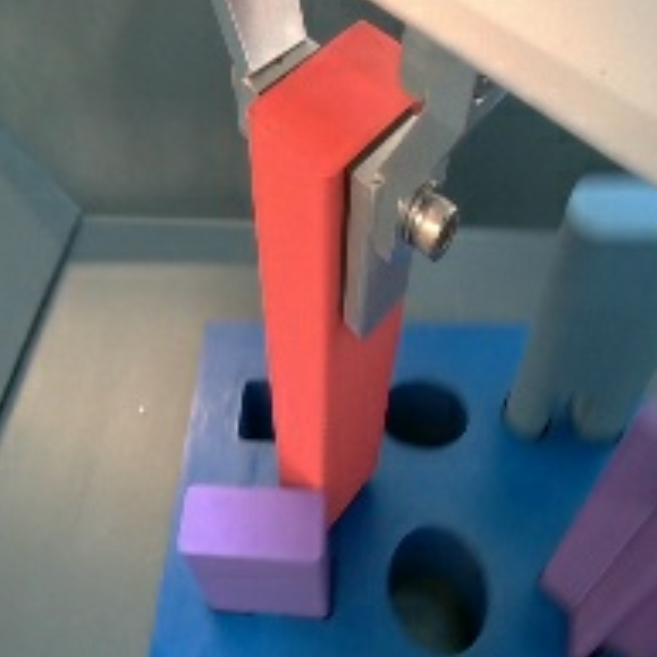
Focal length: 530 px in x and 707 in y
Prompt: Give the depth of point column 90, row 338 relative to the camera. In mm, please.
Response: 364 mm

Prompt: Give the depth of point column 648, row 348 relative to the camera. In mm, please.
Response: 220 mm

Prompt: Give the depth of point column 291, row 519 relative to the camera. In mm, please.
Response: 191 mm

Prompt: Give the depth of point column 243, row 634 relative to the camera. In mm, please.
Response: 220 mm

